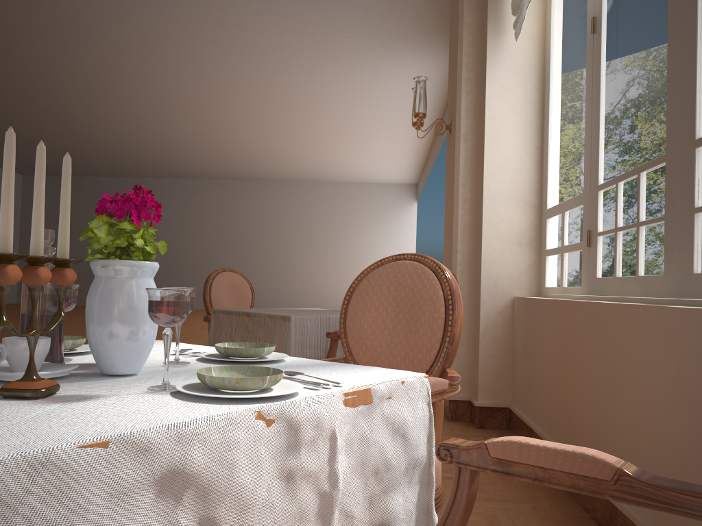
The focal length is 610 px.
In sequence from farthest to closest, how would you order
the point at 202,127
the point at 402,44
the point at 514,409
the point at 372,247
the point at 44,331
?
the point at 372,247 → the point at 202,127 → the point at 402,44 → the point at 514,409 → the point at 44,331

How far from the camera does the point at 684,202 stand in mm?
1931

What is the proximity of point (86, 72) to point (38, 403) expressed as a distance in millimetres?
9907

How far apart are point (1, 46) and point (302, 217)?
10.7 m

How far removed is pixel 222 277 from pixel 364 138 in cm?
933

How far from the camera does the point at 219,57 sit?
8543 millimetres

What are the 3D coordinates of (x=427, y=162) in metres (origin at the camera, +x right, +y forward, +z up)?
(1.83, 14.56, 2.58)

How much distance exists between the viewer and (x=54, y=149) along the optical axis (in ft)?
49.3

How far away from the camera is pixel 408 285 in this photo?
5.57ft

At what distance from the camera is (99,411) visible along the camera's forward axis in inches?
26.7

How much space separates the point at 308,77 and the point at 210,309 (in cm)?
611

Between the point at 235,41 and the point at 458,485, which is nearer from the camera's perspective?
the point at 458,485

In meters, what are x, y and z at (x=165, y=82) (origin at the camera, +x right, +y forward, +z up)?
(-2.96, 9.70, 3.00)

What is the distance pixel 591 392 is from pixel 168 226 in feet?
57.9

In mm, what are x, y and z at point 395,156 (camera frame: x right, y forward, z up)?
(1078, 14597, 2738)

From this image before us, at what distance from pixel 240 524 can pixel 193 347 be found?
726mm

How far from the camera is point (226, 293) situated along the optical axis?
414cm

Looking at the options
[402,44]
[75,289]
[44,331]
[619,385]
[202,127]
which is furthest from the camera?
[202,127]

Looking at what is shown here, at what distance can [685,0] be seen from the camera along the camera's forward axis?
1.97m

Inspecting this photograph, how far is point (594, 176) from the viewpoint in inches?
109

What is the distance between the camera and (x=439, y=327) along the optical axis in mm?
1610

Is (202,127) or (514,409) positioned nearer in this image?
(514,409)

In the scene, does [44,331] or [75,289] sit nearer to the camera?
[44,331]
